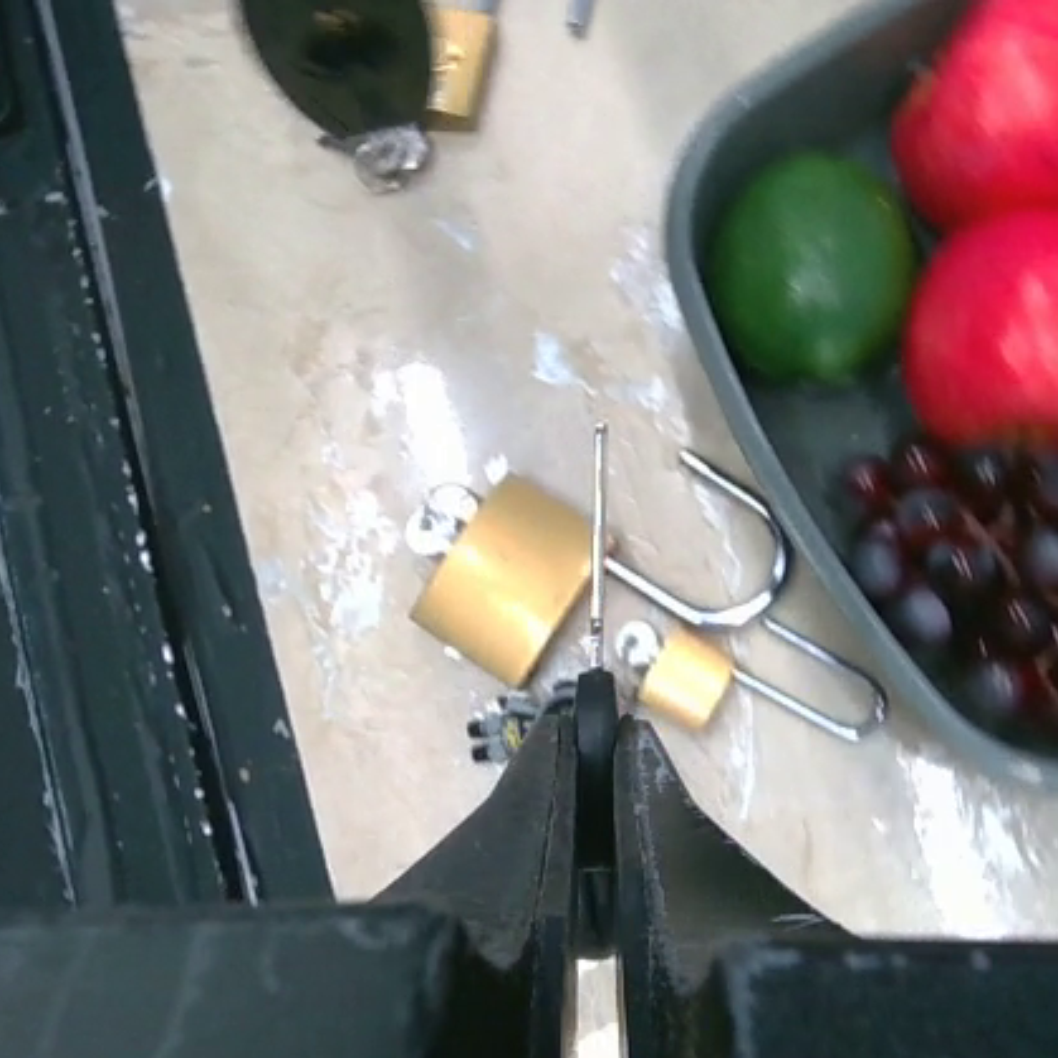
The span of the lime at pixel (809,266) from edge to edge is 6.4 centimeters.
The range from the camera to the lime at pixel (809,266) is 30.5 centimeters.
